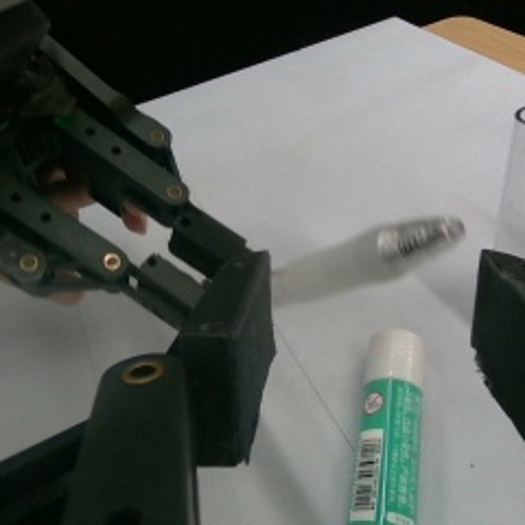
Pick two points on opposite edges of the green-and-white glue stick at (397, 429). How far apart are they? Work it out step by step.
Physical size ≈ 2.4 cm
Endpoints: (360, 426), (421, 431)
Apparent size = √((421 - 360)² + (431 - 426)²) = 61 px
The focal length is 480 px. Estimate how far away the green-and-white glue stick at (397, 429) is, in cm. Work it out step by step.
Depth = focal length × physical size / apparent size = 480 × 2.4 / 61 = 18.9 cm
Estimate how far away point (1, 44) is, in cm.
13.7
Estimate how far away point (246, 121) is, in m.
0.40
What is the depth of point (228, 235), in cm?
16.5
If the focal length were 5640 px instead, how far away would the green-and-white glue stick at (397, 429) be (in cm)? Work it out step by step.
Depth = focal length × physical size / apparent size = 5640 × 2.4 / 61 = 221.9 cm
